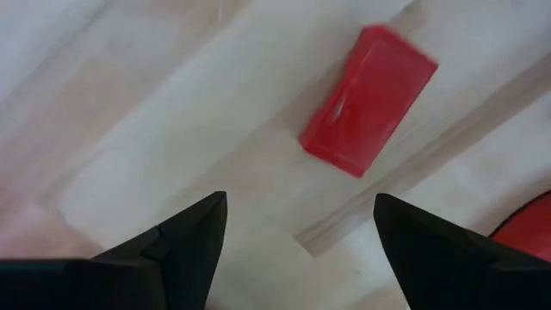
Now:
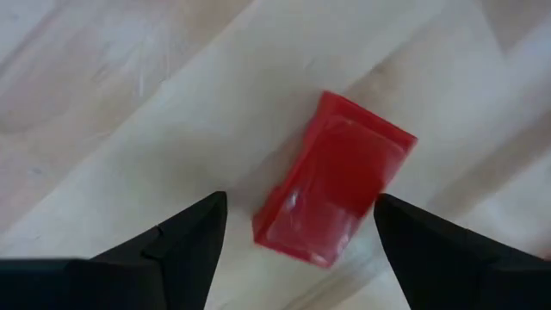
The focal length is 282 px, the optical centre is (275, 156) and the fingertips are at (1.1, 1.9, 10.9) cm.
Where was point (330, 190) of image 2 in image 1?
[366, 105]
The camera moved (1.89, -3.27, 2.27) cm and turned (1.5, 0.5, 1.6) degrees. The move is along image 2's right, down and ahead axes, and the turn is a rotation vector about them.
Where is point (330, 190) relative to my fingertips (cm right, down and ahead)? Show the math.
Match in image 1: (366, 105)
Lens distortion: small
Corrected for the turn = (366, 105) rotated by (-1.5, -0.5, -1.6) degrees = (362, 110)
Parallax in y = 110 - 190 = -80 px
Pixels from centre = 110 - 156 = -46 px
Depth = (focal length * move down - pixels from centre * move ahead) / parallax = (282 * (-3.27) - (-46) * 2.27) / (-80) = (-922.14 - (-104.42)) / (-80) = -817.72 / (-80) = 10.2 cm
Right of the camera = (x - centre x) * depth / focal length = (330 - 275) * 10.2 / 282 = 2.0 cm
Down from the camera = (y - centre y) * depth / focal length = (190 - 156) * 10.2 / 282 = 1.2 cm
From the fingertips = (right, down, depth) - fingertips = (2.0, 1.2, 10.2) - (1.1, 1.9, 10.9) = (0.9, -0.7, -0.7) cm
Between the fingers? yes
